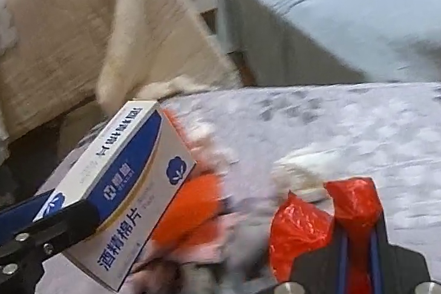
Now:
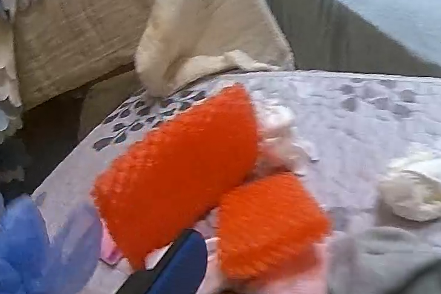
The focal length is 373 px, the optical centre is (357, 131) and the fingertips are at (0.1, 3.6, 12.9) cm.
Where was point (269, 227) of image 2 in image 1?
[180, 210]
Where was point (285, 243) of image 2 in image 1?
[195, 224]
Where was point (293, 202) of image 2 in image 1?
[200, 192]
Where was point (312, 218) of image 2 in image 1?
[216, 205]
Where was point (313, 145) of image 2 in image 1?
[233, 151]
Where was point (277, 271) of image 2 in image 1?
[190, 243]
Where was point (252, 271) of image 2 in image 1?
[173, 245]
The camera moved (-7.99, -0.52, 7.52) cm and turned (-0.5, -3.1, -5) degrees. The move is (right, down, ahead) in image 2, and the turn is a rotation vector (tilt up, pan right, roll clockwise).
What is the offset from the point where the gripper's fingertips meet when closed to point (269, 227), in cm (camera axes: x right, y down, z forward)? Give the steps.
In image 1: (180, 210)
Lens distortion: too large to triangulate
Estimated depth ≈ 19.1 cm
Right of the camera ≈ -4.7 cm
Down from the camera ≈ 5.1 cm
Offset = (right, down, depth) - fingertips = (-4.7, 5.1, 19.1) - (0.1, 3.6, 12.9) = (-4.8, 1.5, 6.2) cm
Between the fingers? no
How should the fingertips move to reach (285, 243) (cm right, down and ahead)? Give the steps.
In image 1: (195, 224)
Lens distortion: too large to triangulate
Estimated depth ≈ 18.1 cm
Right of the camera ≈ -3.6 cm
Down from the camera ≈ 5.7 cm
Offset = (right, down, depth) - fingertips = (-3.6, 5.7, 18.1) - (0.1, 3.6, 12.9) = (-3.7, 2.1, 5.2) cm
Between the fingers? no
